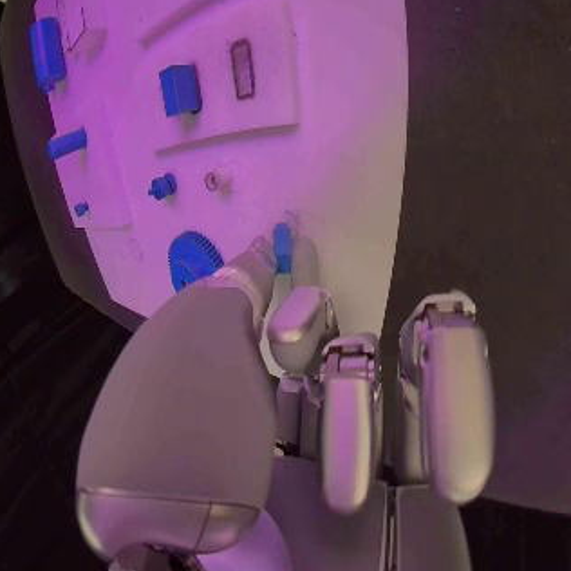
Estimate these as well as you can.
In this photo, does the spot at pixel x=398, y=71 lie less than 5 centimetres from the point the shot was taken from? No
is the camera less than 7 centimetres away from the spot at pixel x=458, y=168 No
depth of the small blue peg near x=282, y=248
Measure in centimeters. About 14.2 centimetres.
